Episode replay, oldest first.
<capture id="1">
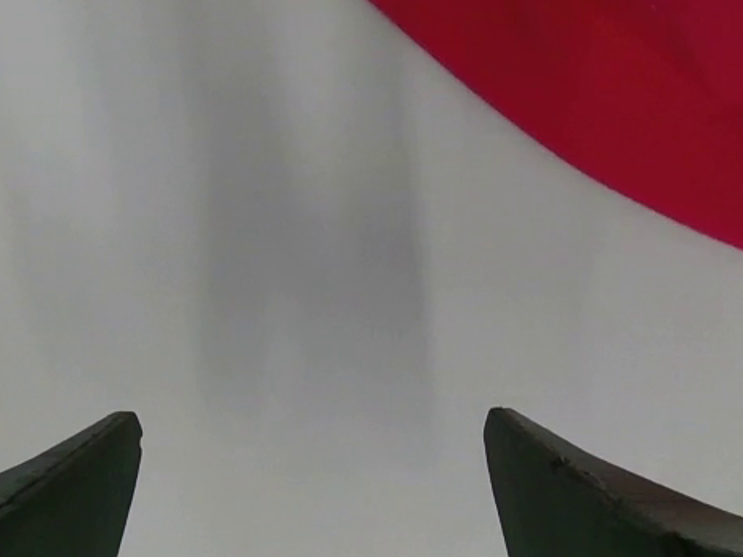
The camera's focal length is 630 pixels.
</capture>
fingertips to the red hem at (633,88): 5.4 in
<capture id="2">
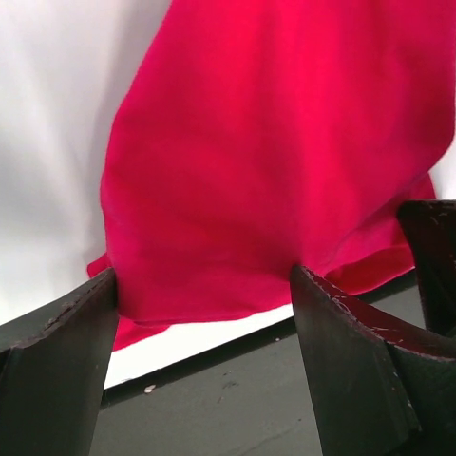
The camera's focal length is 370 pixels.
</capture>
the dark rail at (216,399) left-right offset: 0.2 in right
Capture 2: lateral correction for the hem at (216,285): 0.2 in right
